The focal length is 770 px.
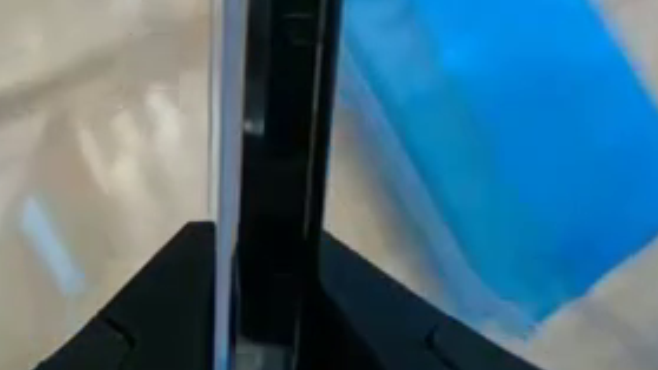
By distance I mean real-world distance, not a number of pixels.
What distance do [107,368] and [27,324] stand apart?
0.765 feet

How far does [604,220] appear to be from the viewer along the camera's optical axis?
36.8 cm

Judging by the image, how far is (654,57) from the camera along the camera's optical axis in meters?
0.458

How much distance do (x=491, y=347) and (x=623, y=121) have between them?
1.095ft

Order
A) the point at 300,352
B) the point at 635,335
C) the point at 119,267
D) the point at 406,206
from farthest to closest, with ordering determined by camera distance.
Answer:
the point at 635,335 > the point at 406,206 > the point at 119,267 > the point at 300,352

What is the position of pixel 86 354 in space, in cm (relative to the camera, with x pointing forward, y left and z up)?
(6.5, 2.1, -1.5)

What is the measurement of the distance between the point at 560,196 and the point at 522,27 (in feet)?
0.258

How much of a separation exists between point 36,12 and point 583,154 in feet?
0.820

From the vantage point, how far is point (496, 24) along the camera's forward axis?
14.22 inches

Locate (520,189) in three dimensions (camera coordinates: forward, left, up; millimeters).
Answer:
(352, -80, -1)

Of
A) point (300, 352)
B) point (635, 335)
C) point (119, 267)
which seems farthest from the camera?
point (635, 335)

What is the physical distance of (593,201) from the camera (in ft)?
1.203

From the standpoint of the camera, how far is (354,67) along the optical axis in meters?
0.329

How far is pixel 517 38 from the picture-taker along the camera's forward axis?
36.5 centimetres

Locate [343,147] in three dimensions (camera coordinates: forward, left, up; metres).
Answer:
(0.353, -0.005, 0.017)

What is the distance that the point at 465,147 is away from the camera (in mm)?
345

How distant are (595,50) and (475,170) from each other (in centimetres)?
9.2

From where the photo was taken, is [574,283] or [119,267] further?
[574,283]

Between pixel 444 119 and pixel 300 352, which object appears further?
pixel 444 119

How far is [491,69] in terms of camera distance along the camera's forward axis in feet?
1.168

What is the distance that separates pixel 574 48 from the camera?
377mm

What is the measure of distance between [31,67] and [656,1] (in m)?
0.355
